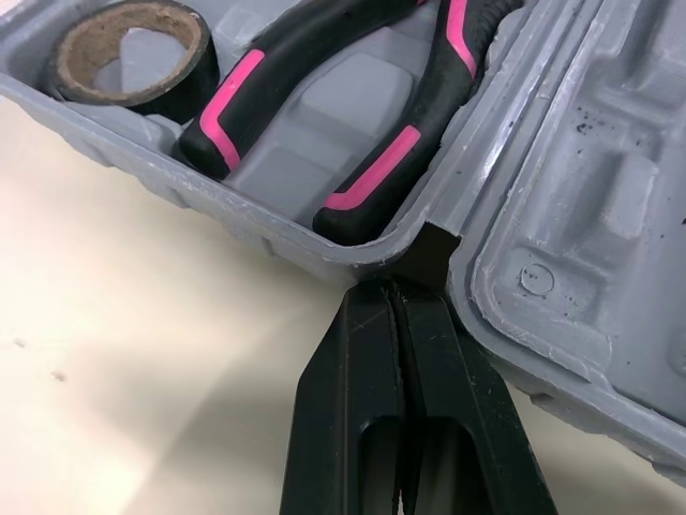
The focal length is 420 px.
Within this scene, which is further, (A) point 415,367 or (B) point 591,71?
(B) point 591,71

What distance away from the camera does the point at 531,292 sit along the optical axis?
0.09 meters

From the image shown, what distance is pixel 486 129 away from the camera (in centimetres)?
9.2

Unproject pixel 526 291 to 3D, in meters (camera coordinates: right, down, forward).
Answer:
(0.039, 0.007, 0.089)

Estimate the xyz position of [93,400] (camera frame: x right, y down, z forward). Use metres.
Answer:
(-0.055, 0.032, 0.092)

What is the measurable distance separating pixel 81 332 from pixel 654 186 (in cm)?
13.9

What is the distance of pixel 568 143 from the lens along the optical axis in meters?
0.10

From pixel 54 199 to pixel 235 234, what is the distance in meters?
0.05

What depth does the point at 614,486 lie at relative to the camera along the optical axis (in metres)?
0.08

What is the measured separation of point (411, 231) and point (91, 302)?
0.254 feet

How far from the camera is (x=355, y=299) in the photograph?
0.08 metres

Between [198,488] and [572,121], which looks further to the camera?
[572,121]

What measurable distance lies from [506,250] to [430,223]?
0.060 feet

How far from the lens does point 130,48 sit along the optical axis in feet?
0.37

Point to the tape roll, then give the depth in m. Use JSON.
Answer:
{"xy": [77, 42], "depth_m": 0.108}

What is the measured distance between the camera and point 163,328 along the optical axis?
0.10m

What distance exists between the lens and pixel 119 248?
0.10 metres
